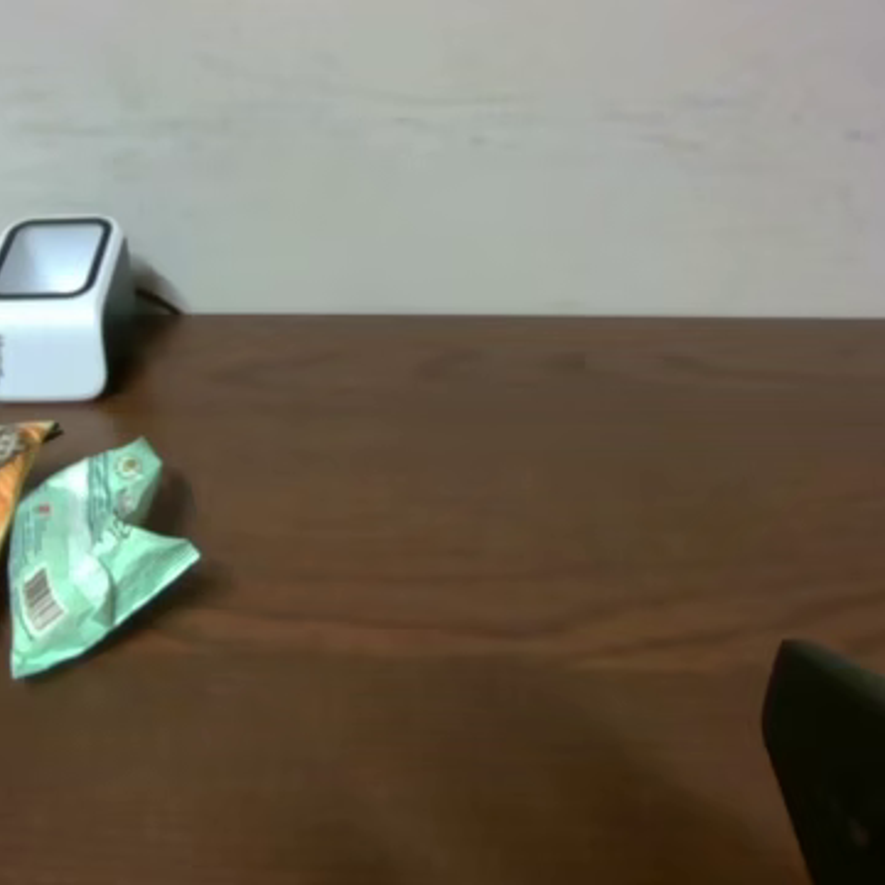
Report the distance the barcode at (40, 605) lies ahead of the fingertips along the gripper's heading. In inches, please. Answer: 7 inches
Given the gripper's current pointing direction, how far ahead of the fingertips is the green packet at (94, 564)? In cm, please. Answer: 19 centimeters
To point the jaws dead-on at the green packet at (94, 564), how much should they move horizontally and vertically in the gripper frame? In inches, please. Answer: left: 4 inches and down: 4 inches
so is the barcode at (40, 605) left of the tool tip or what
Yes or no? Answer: yes
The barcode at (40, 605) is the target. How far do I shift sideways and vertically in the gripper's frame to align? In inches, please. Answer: left: 5 inches and down: 5 inches
